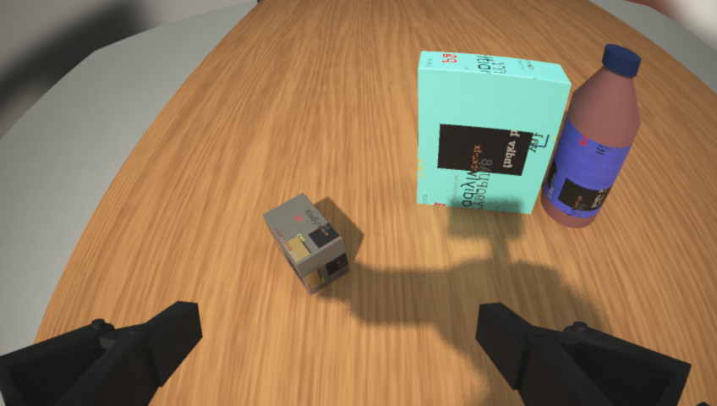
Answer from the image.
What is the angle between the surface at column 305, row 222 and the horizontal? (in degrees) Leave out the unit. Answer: 0
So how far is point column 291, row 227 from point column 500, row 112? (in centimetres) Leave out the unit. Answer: 18.0
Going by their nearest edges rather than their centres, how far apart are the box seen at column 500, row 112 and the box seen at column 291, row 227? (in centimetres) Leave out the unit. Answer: 9.2
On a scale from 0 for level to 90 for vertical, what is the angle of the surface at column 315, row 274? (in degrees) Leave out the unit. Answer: 90
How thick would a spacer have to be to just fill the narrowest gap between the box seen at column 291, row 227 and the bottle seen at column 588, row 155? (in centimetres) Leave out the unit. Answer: 19.5
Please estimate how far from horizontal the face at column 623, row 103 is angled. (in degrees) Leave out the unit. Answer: 60
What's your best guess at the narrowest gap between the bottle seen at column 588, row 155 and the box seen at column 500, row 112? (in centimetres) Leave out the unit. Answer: 1.4
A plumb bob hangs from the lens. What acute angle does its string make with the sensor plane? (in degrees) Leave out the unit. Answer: 47
